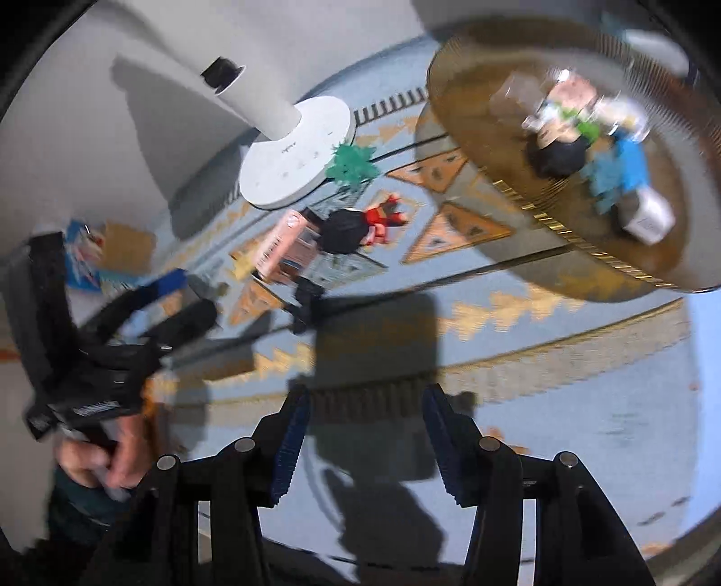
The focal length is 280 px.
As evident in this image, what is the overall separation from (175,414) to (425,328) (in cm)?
37.7

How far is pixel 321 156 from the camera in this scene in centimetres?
23.2

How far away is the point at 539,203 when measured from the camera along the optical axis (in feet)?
0.518

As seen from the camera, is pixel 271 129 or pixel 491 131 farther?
pixel 271 129

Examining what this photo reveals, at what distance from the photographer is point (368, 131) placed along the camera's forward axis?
0.233 meters

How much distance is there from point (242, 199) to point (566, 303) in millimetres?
355

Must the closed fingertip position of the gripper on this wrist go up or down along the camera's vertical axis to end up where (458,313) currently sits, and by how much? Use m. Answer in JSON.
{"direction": "up", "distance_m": 0.040}

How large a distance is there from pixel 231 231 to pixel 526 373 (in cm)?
33.8

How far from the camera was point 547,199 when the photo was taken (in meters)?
0.155

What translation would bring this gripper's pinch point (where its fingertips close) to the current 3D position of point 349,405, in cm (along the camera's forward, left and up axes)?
(7.7, 1.2, -3.0)

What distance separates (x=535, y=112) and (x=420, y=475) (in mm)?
288

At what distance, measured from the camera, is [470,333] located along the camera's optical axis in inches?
6.87

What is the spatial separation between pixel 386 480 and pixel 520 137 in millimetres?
294

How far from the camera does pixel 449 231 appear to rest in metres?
0.188

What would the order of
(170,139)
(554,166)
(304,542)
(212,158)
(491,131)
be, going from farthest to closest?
1. (212,158)
2. (170,139)
3. (304,542)
4. (491,131)
5. (554,166)

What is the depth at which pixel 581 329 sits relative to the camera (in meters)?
0.140

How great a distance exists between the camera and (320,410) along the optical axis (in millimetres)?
217

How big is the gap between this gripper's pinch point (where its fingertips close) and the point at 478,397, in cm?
8.4

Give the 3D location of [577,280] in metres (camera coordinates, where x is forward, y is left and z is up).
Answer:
(0.144, -0.142, 0.026)

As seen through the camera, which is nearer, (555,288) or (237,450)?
(237,450)

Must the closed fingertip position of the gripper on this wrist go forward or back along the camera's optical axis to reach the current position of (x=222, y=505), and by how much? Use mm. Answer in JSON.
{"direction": "back", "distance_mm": 78}

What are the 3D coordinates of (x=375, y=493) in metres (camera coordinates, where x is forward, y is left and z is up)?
(0.187, -0.009, -0.137)

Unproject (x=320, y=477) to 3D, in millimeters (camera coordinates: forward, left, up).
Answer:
(209, 37, -136)

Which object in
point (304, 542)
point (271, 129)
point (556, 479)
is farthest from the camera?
point (271, 129)

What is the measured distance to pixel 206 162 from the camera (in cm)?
35.1

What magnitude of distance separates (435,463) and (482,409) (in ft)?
0.168

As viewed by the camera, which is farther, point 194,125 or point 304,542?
point 194,125
